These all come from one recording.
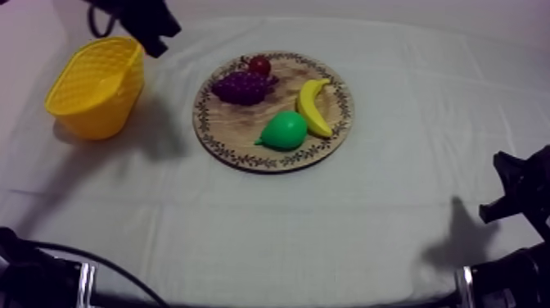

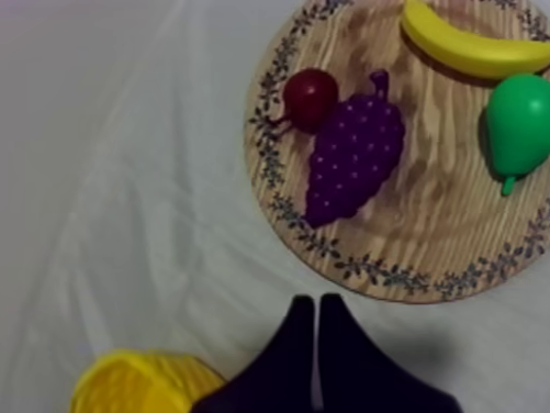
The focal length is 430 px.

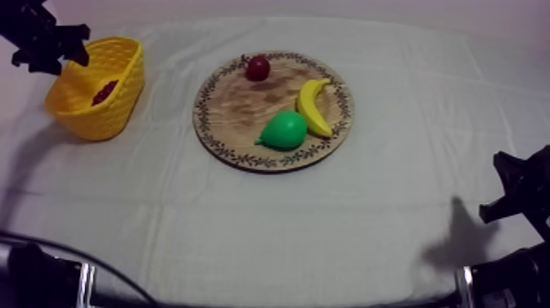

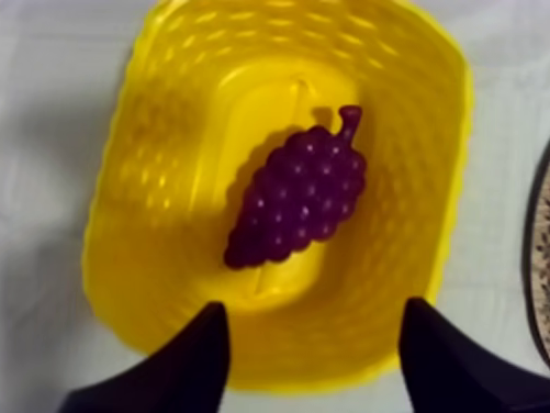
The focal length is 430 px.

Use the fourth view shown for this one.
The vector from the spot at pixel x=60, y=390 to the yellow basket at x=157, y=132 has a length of 9 inches.
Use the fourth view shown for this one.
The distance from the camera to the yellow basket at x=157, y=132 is 10 inches.
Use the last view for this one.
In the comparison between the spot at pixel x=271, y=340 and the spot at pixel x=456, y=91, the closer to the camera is the spot at pixel x=456, y=91.
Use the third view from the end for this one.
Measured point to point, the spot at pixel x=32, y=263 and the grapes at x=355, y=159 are 18 inches apart.
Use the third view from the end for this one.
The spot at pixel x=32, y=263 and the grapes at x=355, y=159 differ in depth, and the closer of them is the grapes at x=355, y=159.
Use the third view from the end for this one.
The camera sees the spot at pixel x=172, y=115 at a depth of 19 inches.
